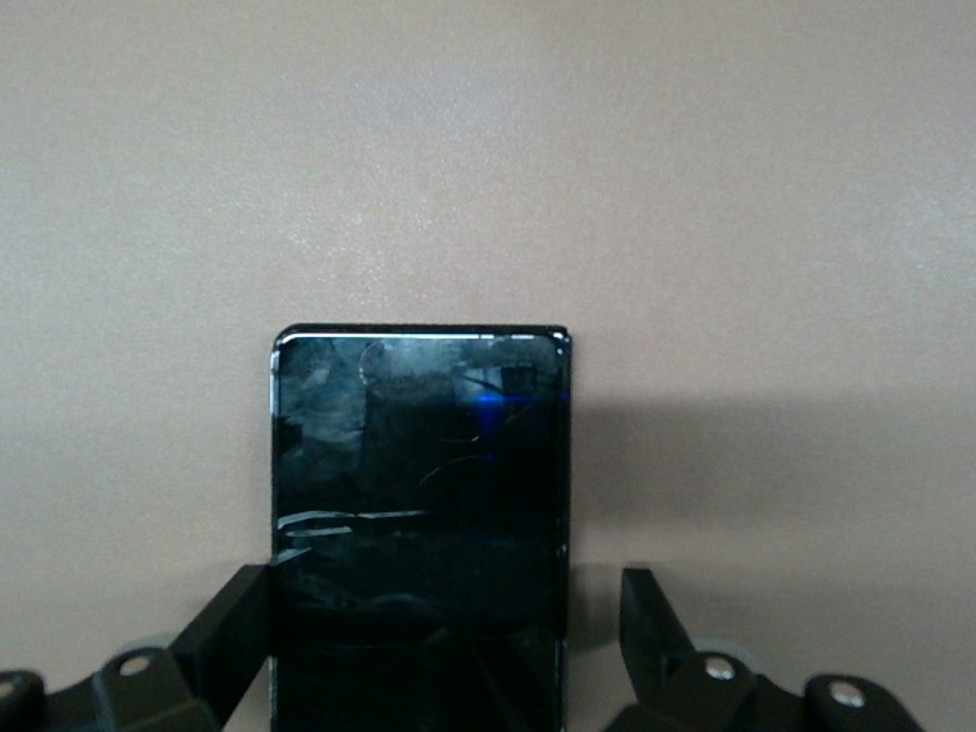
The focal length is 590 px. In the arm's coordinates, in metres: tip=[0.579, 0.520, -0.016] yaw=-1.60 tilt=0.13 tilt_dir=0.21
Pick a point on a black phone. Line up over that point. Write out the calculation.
Black phone: pixel (421, 435)
Going straight down, the gripper lands at: (452, 583)
Error right in the image: about -0.004 m
Error up in the image: about 0.044 m
Image right, in the arm's axes = (cos(yaw), sin(yaw)) = (cos(-1.60), sin(-1.60)) = (-0.029, -1.000)
Image up, in the arm's axes = (-sin(yaw), cos(yaw)) = (1.000, -0.029)
Move = error right * image right + error up * image up = -0.004 * (-0.029, -1.000) + 0.044 * (1.000, -0.029) = (0.044, 0.003) m
Goal = tip + move = (0.579, 0.520) + (0.044, 0.003) = (0.623, 0.523) m
Distance to move = sqrt(0.044^2 + 0.003^2) = 0.044 m
Already lined up (within 0.02 m)? 0.044 >= 0.02, so no
